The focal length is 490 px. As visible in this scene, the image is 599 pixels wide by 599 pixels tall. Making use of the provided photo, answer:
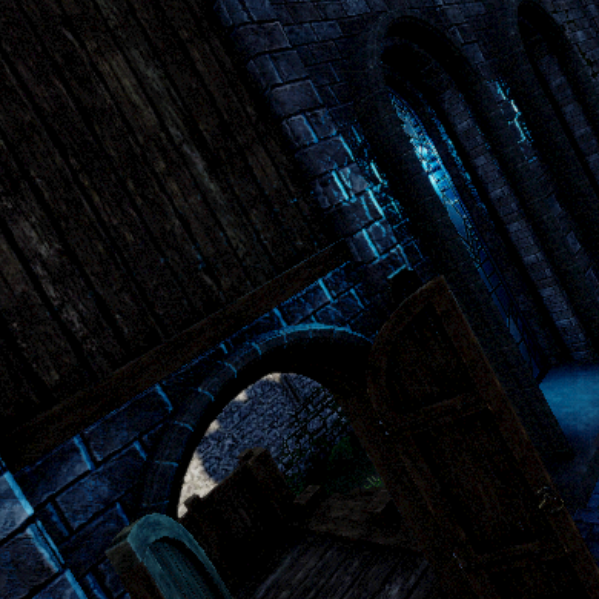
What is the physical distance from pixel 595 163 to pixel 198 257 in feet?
22.0

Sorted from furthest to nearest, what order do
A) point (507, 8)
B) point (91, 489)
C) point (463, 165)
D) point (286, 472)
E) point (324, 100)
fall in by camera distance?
point (286, 472)
point (507, 8)
point (463, 165)
point (324, 100)
point (91, 489)

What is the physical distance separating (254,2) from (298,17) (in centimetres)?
50

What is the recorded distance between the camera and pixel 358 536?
5.66m

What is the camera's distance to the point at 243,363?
2.84m

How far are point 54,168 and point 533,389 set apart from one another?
12.8 ft

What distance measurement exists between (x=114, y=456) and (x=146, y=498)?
0.86 feet

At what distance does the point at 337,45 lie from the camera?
13.8 feet

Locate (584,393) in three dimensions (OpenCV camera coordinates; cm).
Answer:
(282, 93, 499)

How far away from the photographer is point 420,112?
5.39 metres

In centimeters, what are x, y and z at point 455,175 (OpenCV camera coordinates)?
(171, -137, 546)

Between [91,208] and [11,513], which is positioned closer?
[11,513]

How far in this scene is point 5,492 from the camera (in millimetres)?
1987

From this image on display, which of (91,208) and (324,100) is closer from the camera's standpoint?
(91,208)

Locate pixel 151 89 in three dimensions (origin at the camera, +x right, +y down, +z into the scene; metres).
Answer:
(-0.94, -1.33, 3.06)

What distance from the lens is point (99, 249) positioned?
261 cm

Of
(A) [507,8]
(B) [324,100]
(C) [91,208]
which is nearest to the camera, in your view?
(C) [91,208]

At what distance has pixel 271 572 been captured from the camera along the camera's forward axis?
6036 mm

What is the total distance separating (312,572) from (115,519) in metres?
3.98

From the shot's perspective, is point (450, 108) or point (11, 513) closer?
point (11, 513)

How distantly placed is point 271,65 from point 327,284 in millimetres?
1652

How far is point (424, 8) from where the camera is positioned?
5.27 m

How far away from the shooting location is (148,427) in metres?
2.56
